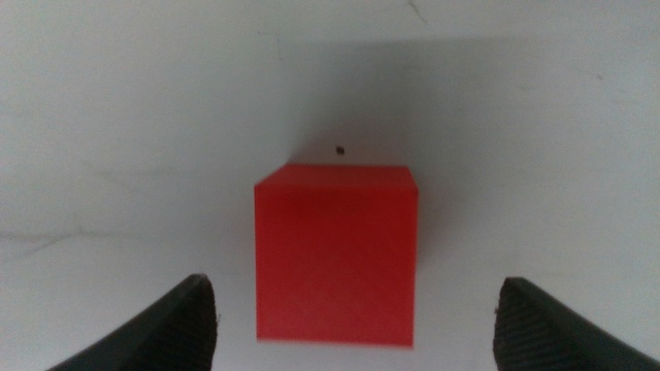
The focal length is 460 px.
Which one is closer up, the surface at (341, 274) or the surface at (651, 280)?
The surface at (341, 274)
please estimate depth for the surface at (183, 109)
7.5 in
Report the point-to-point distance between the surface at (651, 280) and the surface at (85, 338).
9.3 in
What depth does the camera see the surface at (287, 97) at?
7.3 in
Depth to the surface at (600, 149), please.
7.0 in
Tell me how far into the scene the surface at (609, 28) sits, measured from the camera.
6.8 in
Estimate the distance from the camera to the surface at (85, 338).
8.2 in
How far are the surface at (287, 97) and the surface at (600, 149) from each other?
4.8 in
